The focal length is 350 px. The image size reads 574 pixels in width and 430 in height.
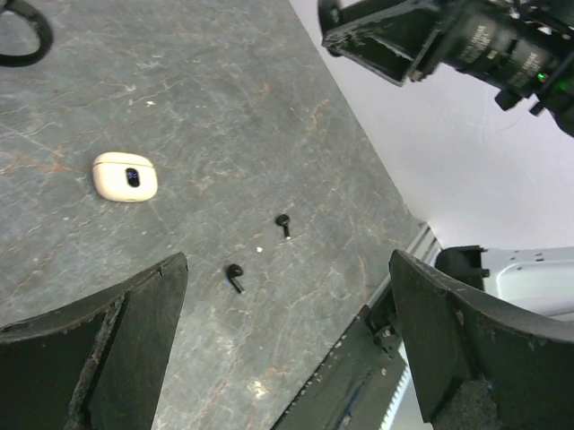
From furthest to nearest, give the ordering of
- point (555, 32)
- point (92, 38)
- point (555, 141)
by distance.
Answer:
point (555, 141) > point (92, 38) > point (555, 32)

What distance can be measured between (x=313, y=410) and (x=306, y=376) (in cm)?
3.4

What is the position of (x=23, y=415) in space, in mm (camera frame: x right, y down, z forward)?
(-48, 35, 62)

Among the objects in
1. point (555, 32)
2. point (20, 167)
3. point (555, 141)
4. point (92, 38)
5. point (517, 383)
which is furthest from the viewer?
point (555, 141)

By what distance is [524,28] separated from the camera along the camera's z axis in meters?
0.299

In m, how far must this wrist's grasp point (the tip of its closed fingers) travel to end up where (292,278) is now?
0.288

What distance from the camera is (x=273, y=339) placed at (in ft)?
1.223

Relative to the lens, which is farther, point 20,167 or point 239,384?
point 239,384

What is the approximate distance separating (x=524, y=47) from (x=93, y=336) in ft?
1.230

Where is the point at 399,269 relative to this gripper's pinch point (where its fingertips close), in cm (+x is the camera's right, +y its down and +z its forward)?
(4.3, 0.2, -1.3)

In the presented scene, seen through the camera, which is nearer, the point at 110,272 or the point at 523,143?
the point at 110,272

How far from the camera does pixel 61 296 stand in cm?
25.4

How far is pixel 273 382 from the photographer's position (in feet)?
1.154

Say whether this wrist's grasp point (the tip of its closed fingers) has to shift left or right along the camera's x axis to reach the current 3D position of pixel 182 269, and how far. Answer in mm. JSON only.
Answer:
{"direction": "left", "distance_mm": 43}

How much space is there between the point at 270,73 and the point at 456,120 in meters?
0.395

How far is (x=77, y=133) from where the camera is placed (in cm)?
31.2

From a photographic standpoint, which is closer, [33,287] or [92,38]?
[33,287]

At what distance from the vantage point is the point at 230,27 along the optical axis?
0.560 metres

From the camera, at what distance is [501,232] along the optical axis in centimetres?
74.1

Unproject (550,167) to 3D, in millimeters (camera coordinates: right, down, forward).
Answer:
(490, -92, 659)

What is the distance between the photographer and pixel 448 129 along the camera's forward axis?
2.378 feet

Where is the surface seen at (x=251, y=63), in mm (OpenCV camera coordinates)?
(-65, -247, 563)

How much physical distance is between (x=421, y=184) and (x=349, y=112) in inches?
9.02

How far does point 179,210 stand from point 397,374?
0.375 m

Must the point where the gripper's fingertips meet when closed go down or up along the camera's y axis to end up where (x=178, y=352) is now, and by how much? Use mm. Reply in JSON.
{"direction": "down", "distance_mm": 97}

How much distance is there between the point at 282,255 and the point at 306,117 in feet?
0.948

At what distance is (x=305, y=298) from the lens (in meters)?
0.432
